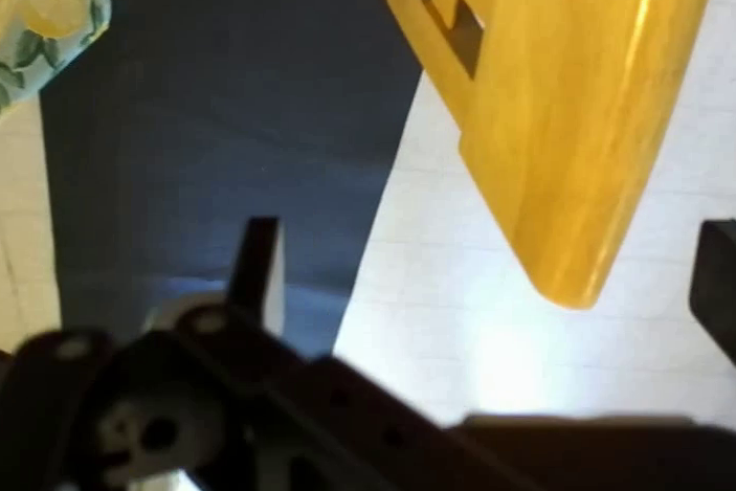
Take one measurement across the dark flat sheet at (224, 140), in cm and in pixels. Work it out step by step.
Actual span ≈ 69.8 cm
Opposite edges: (42, 111), (390, 168)
Span in pixels = sqrt((390 - 42)^2 + (168 - 111)^2) = 353 px
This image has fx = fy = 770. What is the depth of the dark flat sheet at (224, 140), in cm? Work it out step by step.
Depth = focal length * actual span / span in pixels = 770 * 69.8 / 353 = 152.3 cm
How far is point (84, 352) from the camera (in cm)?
10.5
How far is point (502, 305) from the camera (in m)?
1.891
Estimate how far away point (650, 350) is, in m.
2.031
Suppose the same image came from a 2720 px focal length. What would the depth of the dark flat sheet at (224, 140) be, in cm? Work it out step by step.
Depth = focal length * actual span / span in pixels = 2720 * 69.8 / 353 = 537.8 cm
